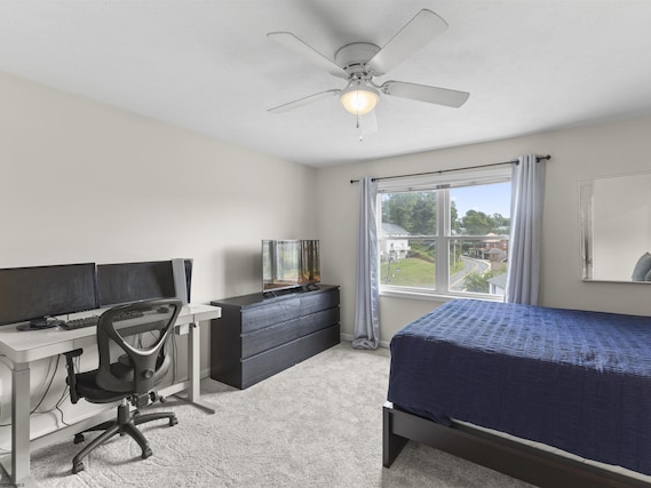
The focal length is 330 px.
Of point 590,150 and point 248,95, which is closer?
point 248,95

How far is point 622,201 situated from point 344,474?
322 centimetres

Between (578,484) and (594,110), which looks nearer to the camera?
(578,484)

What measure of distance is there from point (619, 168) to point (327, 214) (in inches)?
128

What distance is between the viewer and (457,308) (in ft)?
9.40

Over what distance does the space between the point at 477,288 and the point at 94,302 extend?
368 centimetres

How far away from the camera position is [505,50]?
1.83 m

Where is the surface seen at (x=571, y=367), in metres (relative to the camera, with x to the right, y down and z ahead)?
(1.21, 0.61, 1.56)

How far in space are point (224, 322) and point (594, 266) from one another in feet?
11.6

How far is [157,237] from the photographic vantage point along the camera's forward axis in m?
3.04

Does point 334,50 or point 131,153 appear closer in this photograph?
point 334,50

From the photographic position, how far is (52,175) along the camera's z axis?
8.04ft

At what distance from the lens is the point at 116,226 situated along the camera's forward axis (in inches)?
109

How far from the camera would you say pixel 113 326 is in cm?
200

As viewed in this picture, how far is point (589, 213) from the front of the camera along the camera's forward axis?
2.97 metres

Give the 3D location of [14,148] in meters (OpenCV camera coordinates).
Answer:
(-2.06, -0.64, 2.29)

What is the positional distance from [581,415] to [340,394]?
1883 mm

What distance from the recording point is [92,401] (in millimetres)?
2029

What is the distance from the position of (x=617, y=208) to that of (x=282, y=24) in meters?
3.19

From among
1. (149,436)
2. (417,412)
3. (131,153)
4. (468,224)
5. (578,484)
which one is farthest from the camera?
(468,224)

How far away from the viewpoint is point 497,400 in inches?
66.0

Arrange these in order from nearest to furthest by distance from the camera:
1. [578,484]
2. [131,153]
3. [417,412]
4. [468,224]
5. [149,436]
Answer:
[578,484] → [417,412] → [149,436] → [131,153] → [468,224]

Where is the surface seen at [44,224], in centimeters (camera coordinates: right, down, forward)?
(-196, -14, 240)
